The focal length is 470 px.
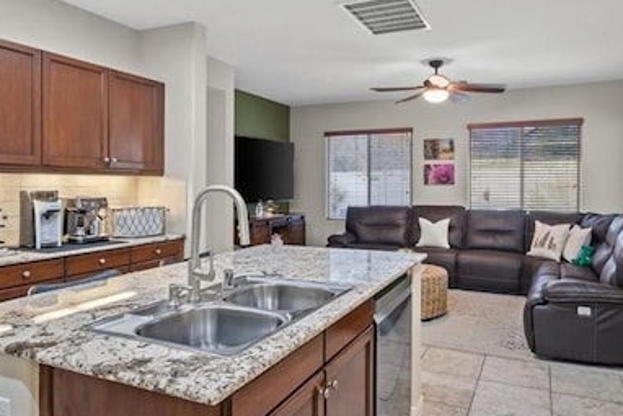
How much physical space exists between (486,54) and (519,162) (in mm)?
2288

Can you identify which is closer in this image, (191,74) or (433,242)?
(191,74)

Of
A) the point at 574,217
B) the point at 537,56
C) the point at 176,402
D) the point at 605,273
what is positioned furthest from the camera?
the point at 574,217

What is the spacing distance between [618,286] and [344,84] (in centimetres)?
391

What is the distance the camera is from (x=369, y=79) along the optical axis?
5703 millimetres

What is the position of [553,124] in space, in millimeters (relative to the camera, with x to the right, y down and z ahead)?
(3290, -1131, 6085)

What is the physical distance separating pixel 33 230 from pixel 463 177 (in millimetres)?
5397

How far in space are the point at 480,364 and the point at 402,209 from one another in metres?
3.58

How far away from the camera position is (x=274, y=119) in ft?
24.1

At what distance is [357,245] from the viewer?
21.9 ft

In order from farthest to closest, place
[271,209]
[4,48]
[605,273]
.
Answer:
[271,209] > [605,273] > [4,48]

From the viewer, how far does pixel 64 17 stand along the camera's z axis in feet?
11.6

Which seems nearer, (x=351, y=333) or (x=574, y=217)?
(x=351, y=333)

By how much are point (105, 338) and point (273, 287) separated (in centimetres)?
78

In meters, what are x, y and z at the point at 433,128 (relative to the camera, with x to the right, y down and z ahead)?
(1.83, -1.20, 6.83)

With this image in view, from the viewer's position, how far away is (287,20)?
3740 mm

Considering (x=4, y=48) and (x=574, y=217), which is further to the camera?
(x=574, y=217)

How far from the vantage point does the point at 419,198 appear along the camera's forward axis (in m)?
7.04

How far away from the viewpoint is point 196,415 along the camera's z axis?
3.67 ft

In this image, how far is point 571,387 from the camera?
300cm

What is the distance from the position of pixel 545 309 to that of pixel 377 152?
4282 mm

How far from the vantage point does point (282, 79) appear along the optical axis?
5824mm

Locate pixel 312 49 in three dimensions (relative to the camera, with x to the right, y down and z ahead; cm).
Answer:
(2, -157, 453)
